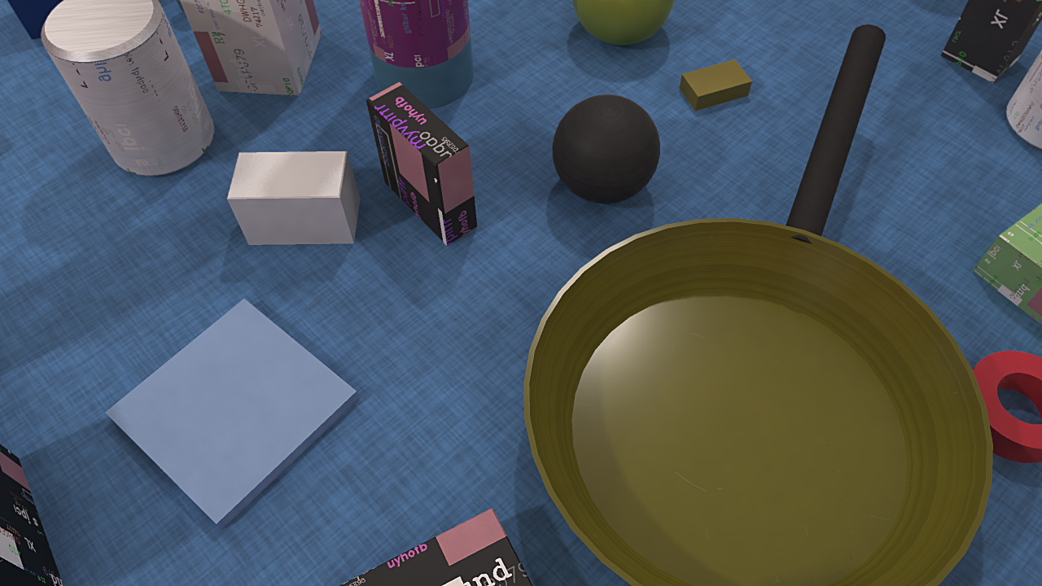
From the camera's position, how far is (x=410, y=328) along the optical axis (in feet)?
1.69

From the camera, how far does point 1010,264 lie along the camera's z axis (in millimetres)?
503

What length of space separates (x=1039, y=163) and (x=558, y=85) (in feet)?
1.14

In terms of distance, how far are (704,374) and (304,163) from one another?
282 millimetres

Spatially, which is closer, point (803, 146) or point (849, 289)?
point (849, 289)

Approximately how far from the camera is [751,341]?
1.641 feet

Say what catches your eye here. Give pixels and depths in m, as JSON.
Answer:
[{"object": "box", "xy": [295, 198], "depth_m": 0.513}, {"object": "ball", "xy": [606, 149], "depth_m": 0.513}]

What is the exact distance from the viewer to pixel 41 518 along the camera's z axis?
1.478ft

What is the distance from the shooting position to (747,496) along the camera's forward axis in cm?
44.6

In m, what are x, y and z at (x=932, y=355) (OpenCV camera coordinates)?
(0.228, 0.034, 0.458)

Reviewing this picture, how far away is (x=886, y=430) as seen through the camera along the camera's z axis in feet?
1.53

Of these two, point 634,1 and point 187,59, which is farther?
point 187,59

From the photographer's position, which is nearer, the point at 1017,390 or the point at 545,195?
the point at 1017,390

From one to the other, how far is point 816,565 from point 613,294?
0.18 m

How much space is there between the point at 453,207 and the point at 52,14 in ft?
0.92

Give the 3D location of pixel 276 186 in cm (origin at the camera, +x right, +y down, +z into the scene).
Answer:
(-15.3, -6.6, 51.8)

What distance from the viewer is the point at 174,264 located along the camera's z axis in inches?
21.49

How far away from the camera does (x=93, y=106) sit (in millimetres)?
533
